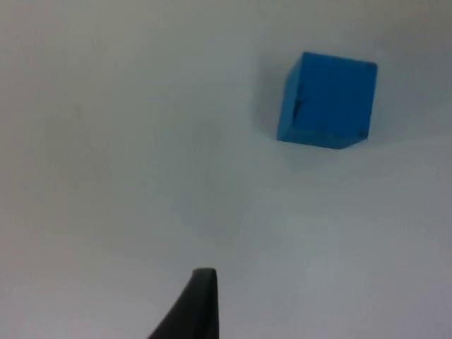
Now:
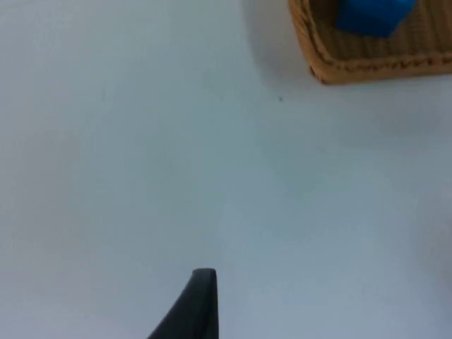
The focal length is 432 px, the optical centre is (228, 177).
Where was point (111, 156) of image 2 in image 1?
[147, 55]
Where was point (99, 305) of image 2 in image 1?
[142, 216]
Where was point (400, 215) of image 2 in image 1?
out of view
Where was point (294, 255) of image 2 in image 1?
[352, 165]
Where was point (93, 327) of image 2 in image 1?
[137, 238]
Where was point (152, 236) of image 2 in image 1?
[195, 145]
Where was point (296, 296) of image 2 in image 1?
[353, 210]
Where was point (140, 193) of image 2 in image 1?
[181, 97]
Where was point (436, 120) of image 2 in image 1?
out of view
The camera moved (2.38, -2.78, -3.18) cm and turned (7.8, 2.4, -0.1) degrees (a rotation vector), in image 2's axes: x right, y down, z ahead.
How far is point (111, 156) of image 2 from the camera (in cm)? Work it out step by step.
Same point in image 1: (147, 55)
Lens distortion: small
Corrected for the turn = (147, 55) rotated by (-7.8, -2.4, 0.1) degrees = (131, 116)
Shift in y = 116 − 156 = -40 px
Pixels from centre = 116 − 177 = -61 px
Depth = (focal length × move down − pixels from centre × move ahead) / shift = (432 × (-2.78) − (-61) × (-3.18)) / (-40) = (-1200.96 − 193.98) / (-40) = -1394.94 / (-40) = 34.9 cm
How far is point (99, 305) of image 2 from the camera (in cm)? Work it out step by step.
Same point in image 1: (142, 216)
Lens distortion: small
Corrected for the turn = (142, 216) rotated by (-7.8, -2.4, 0.1) degrees = (121, 277)
Shift in y = 277 − 305 = -28 px
Pixels from centre = 277 − 177 = 100 px
Depth = (focal length × move down − pixels from centre × move ahead) / shift = (432 × (-2.78) − 100 × (-3.18)) / (-28) = (-1200.96 − (-318)) / (-28) = -882.96 / (-28) = 31.5 cm
